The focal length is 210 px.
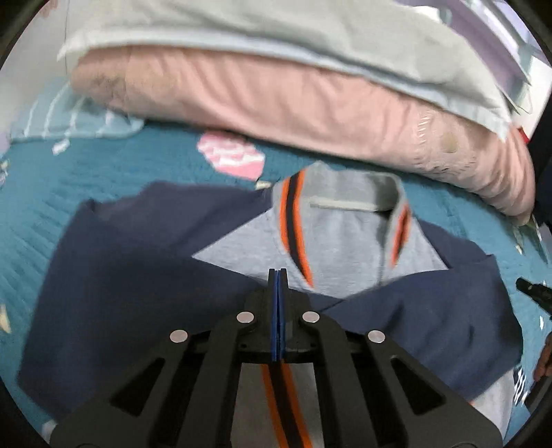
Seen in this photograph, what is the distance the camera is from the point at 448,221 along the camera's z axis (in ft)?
0.758

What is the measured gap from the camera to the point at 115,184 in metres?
0.173

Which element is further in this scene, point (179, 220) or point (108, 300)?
point (179, 220)

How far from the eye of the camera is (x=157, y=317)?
10.5cm

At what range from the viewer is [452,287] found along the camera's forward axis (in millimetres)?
141

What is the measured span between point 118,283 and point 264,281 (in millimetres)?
103

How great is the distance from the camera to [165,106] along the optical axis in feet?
0.685

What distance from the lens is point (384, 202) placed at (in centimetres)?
20.0

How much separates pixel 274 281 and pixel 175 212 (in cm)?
10.2

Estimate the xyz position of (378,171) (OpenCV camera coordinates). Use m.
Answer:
(0.143, -0.070, 0.264)

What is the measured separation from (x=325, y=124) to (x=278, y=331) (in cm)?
21.7

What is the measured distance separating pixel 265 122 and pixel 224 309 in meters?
0.199

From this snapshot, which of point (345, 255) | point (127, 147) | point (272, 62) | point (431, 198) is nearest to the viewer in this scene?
point (345, 255)

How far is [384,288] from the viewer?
13.8 centimetres

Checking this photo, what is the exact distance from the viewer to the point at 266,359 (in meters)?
0.065

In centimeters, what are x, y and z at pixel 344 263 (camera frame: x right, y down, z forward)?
(5.5, 3.3, 16.3)

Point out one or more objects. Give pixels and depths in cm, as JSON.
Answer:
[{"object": "long pink pillow", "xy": [276, 103], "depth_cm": 21.0}]

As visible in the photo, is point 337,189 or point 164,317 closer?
point 164,317
